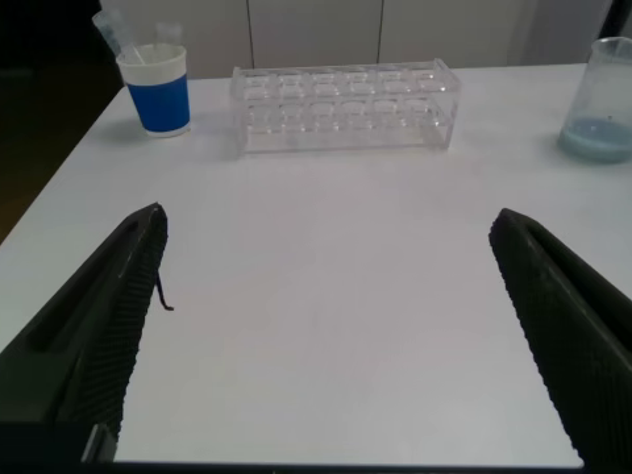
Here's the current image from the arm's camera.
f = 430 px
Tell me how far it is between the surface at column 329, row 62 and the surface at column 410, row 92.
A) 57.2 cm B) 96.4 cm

B) 96.4 cm

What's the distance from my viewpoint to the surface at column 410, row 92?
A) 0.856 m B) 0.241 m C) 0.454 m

C) 0.454 m

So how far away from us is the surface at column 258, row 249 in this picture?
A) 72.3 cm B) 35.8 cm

B) 35.8 cm

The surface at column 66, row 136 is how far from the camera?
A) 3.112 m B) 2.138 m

B) 2.138 m

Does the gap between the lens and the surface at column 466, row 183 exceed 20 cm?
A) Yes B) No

A) Yes

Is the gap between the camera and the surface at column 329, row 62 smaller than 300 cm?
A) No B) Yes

B) Yes

